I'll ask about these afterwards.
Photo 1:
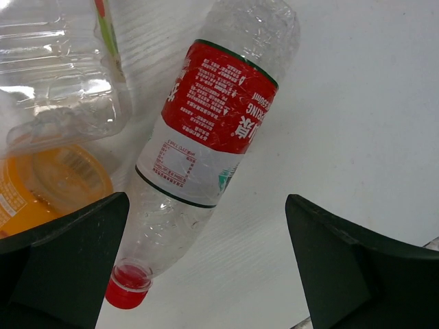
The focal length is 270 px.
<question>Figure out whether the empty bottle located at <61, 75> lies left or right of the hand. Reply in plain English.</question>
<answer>Left, no doubt.</answer>
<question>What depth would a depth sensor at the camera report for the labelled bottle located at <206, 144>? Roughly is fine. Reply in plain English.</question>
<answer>15 centimeters, roughly.</answer>
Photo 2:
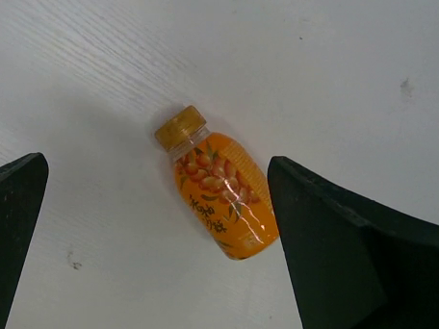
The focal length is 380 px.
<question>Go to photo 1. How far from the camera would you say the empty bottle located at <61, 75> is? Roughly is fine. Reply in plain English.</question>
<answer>12 centimeters or so.</answer>
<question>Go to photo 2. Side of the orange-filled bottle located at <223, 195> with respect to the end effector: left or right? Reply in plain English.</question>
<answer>Right!</answer>
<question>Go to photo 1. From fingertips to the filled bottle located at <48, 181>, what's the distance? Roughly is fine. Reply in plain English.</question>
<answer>My estimate: 8 centimeters.</answer>
